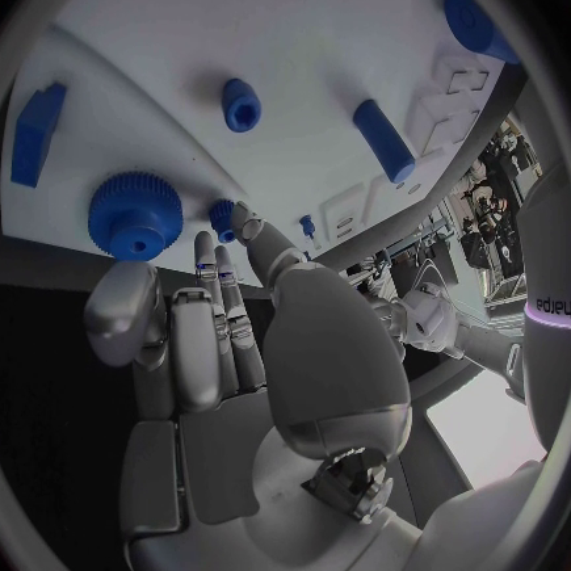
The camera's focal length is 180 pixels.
far object the small blue peg seen at (225, 213) vs point (133, 159):
the small blue peg seen at (225, 213)
3D distance between the blue gear seen at (134, 213) and point (142, 248):
2.3cm
point (307, 215) camera distance:
18.7cm
